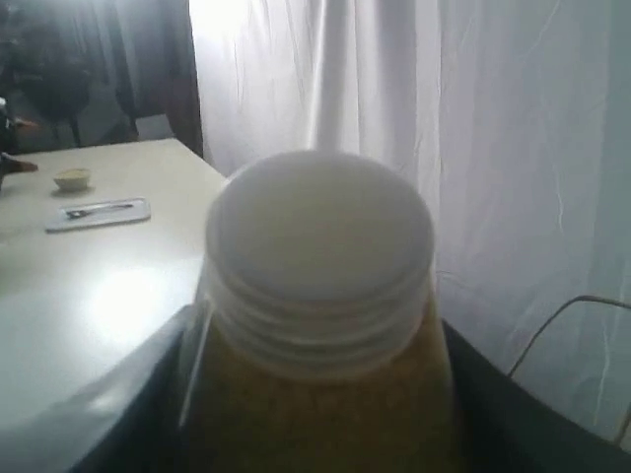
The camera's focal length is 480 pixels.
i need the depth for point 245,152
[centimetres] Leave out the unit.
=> 161.6
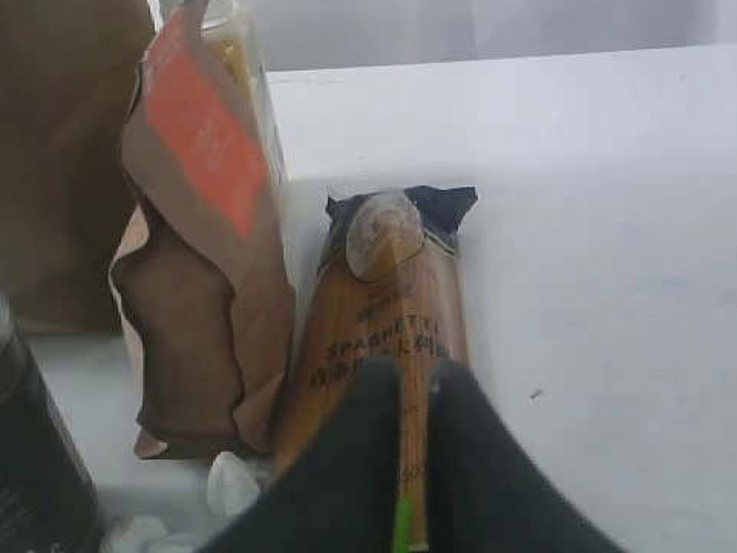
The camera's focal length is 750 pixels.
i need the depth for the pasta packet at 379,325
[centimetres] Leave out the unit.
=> 35.9
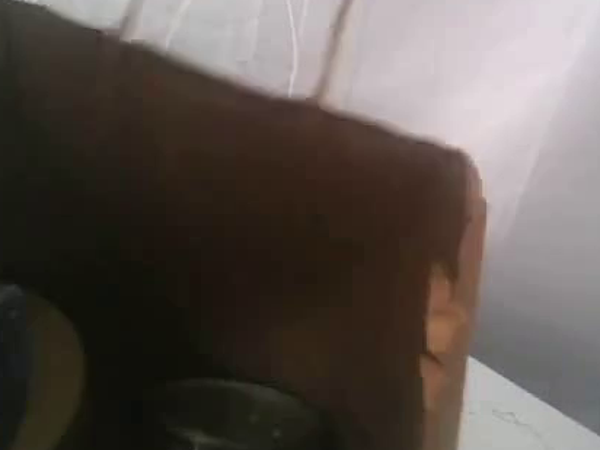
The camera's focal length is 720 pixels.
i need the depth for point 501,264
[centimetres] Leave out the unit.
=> 53.4
